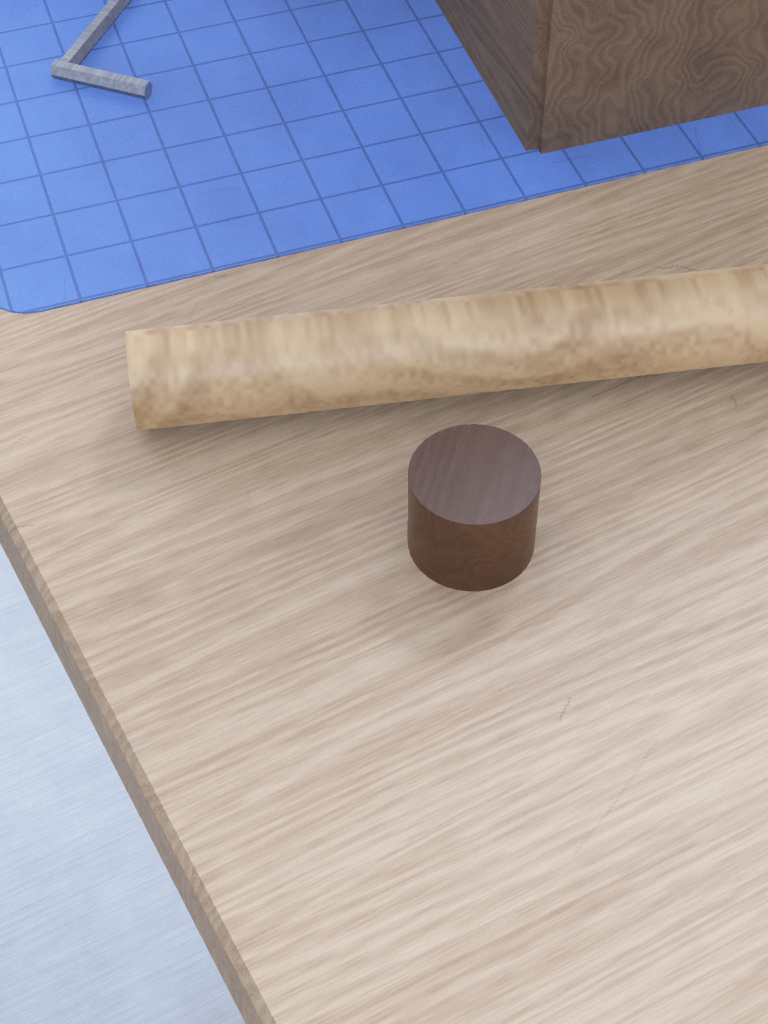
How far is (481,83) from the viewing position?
0.511 meters

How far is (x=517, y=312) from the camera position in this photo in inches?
16.19

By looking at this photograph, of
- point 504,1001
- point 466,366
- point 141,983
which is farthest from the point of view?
point 141,983

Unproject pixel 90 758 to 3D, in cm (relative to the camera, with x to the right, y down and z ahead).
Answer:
(-24.7, 20.7, 140.6)

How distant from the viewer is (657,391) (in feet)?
1.407

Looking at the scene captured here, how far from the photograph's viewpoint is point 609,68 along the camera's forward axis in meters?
0.474

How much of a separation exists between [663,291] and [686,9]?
10.1cm

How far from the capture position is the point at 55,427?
42.2cm

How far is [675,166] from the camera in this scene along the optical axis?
486 mm

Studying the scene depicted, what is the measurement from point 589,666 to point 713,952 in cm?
7.1

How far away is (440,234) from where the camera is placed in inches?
18.43

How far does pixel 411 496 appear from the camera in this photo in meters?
0.378

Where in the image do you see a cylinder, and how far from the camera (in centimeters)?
(473, 506), 37.3 centimeters

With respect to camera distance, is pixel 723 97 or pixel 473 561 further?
pixel 723 97

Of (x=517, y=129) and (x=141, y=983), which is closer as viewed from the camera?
(x=517, y=129)

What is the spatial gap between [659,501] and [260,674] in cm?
10.7

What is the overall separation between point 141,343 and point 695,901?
0.184 metres

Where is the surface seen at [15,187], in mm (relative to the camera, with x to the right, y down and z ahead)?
(-106, -94, 481)
